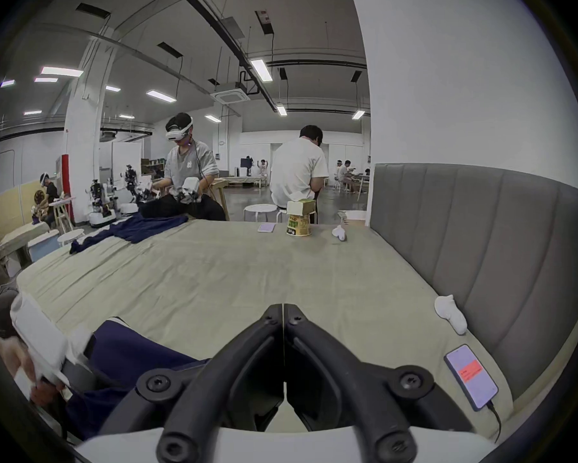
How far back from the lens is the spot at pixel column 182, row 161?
I'd say 1242 mm.
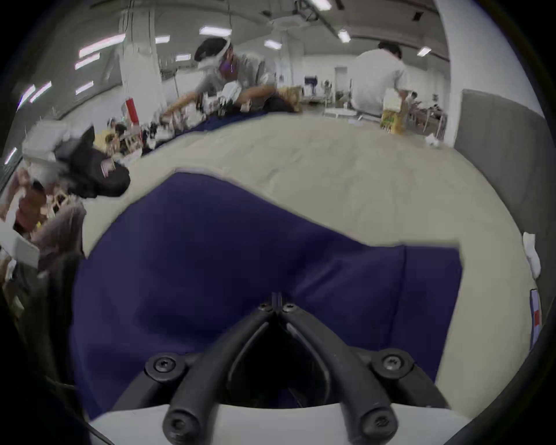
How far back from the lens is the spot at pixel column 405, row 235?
I'd say 154 mm.
